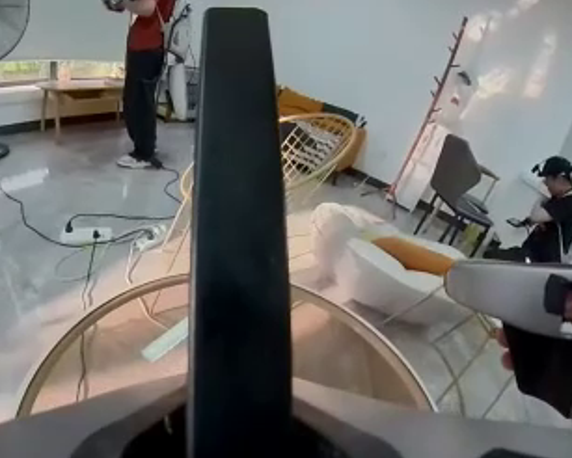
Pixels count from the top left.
1. Which has more distance from the camera: the person near (149, 51) or the spot at pixel (407, 120)?
the spot at pixel (407, 120)
2. Would you say the spot at pixel (308, 26) lies more than 200 centimeters from where the camera is? Write 1 for yes and 0 for no.
1
3. What depth would a depth sensor at the camera report for the spot at pixel (416, 155)?
252 centimeters
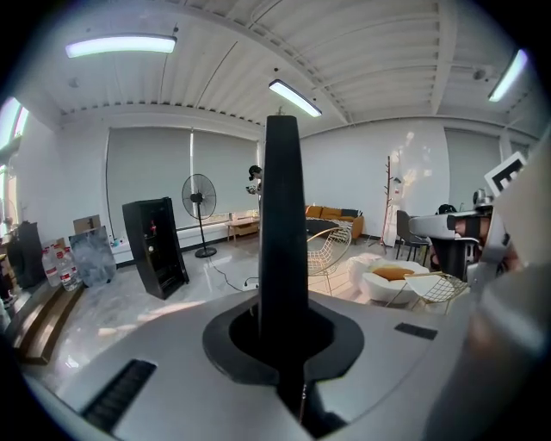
4. Which has more distance from the camera: the dark vertical bar near (283, 224) or the spot at pixel (171, 209)?
the spot at pixel (171, 209)
5. Would you say the spot at pixel (334, 197) lies more than 490 centimeters from where the camera is? Write 1 for yes and 0 for no.
0
6. What depth would a depth sensor at the camera report for the spot at pixel (238, 136)?
282 centimeters
